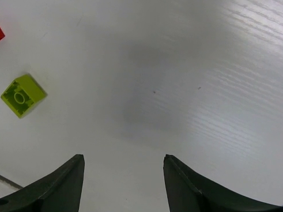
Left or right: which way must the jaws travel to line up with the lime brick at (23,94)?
left
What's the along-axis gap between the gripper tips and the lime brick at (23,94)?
10.3 centimetres
